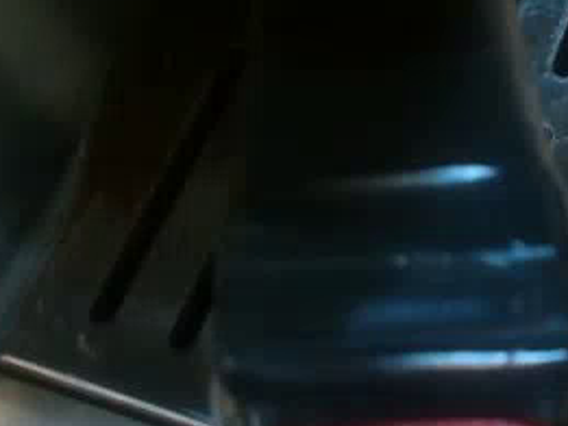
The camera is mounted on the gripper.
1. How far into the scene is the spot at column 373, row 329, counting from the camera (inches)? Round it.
~4 in
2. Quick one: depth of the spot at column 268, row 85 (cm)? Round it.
~11 cm
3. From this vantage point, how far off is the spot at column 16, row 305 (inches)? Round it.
~10 in
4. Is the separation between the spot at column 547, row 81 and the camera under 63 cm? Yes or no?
yes
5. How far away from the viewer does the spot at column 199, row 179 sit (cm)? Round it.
~26 cm
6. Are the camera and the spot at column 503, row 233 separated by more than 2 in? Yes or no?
yes
